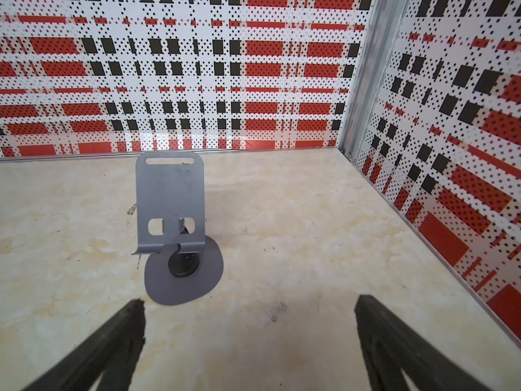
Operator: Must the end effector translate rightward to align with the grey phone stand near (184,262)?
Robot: no
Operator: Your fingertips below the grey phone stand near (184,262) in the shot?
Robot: yes
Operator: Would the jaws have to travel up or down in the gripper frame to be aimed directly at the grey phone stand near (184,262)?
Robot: down
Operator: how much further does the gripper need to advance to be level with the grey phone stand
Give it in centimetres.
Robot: 11.9
